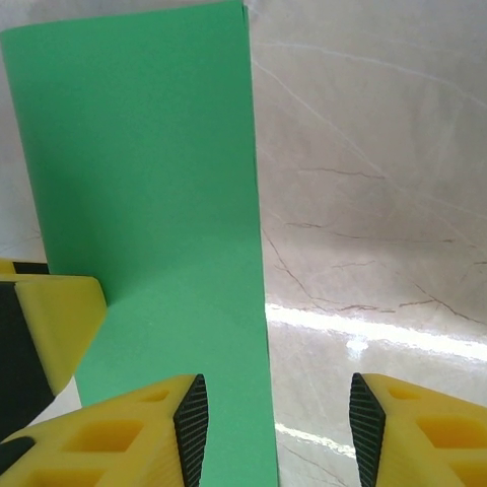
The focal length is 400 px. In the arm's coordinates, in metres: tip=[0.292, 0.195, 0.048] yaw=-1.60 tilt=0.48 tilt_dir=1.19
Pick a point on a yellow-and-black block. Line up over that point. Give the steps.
Yellow-and-black block: pixel (22, 325)
Spot straight below the gripper: (331, 322)
Offset right in the picture ≈ -0.071 m
Offset up in the picture ≈ 0.009 m
Picture right, in the arm's axes = (cos(yaw), sin(yaw)) = (cos(-1.60), sin(-1.60)) = (-0.029, -1.000)
Picture up, in the arm's axes = (-sin(yaw), cos(yaw)) = (1.000, -0.029)
Move = offset right × picture right + offset up × picture up = -0.071 × (-0.029, -1.000) + 0.009 × (1.000, -0.029) = (0.011, 0.071) m
Goal = tip + move = (0.292, 0.195) + (0.011, 0.071) = (0.303, 0.266) m
Distance to move = √(0.011² + 0.071²) = 0.072 m
Lined up already (within 0.02 m)? 0.072 ≥ 0.02, so no
